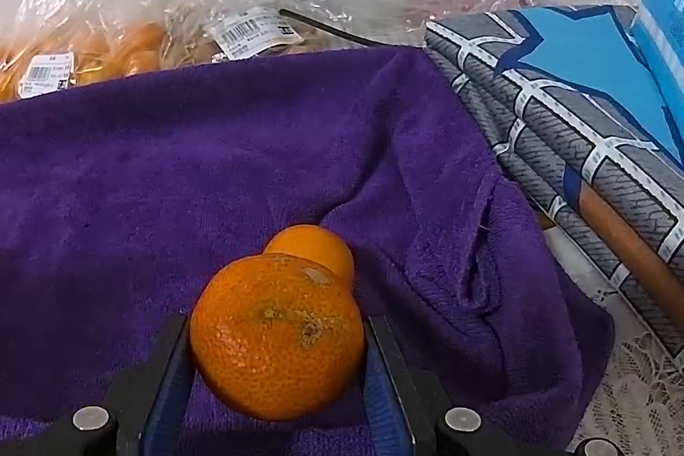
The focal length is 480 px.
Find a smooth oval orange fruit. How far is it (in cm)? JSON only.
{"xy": [278, 349], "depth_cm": 9.6}
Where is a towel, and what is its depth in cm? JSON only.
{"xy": [102, 202], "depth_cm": 22.8}
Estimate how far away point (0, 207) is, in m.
0.239
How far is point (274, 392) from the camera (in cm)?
9.5
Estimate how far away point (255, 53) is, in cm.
28.8
